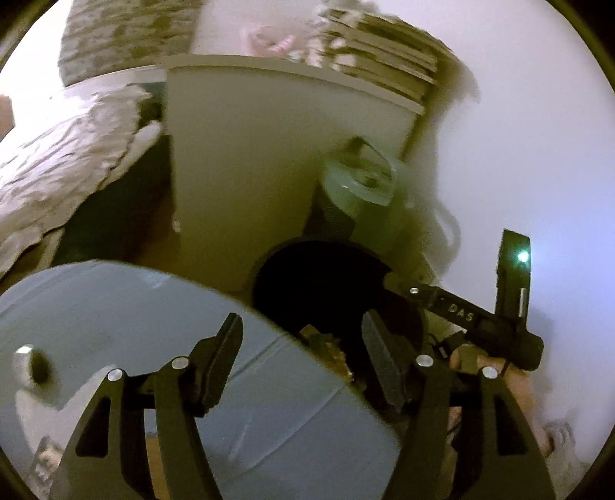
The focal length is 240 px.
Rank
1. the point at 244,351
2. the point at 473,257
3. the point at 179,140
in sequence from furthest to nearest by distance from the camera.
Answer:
1. the point at 179,140
2. the point at 473,257
3. the point at 244,351

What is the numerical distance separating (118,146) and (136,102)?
48.4 centimetres

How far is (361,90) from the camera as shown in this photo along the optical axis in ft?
1.331

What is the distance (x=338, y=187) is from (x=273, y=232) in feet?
1.002

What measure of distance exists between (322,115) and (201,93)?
0.845 ft

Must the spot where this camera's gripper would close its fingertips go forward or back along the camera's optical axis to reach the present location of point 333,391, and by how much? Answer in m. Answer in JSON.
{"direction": "forward", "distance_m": 0.040}

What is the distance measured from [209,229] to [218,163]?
0.670ft

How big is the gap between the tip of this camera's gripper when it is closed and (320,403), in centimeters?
8.8

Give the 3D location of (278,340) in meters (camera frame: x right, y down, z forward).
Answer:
(-0.021, 0.072, 0.193)

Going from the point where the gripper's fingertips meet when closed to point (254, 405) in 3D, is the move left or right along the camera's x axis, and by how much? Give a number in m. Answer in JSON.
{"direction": "left", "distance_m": 0.036}

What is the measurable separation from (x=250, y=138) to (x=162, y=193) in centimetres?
80.0

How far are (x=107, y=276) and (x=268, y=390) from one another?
7.67 inches

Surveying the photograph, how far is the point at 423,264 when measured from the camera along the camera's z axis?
1.694 ft

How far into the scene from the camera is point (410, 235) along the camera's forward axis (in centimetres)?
56.1

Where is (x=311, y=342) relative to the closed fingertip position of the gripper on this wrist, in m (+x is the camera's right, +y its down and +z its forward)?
(0.020, 0.157, 0.377)

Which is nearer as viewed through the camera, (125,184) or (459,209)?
(459,209)

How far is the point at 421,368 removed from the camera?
69 millimetres

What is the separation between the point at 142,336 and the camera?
0.525 feet

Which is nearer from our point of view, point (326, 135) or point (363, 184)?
point (363, 184)

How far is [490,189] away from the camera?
0.331m

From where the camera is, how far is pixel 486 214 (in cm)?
34.5

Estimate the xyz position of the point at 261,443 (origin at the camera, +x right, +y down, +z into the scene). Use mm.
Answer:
(-29, 135, 131)

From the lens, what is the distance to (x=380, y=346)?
0.294 ft

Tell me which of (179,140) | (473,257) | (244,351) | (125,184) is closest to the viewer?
(244,351)

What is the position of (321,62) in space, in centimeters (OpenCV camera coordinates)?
(5.2, -52.4, 47.7)

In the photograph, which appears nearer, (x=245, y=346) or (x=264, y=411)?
(x=264, y=411)

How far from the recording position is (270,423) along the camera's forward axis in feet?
0.470
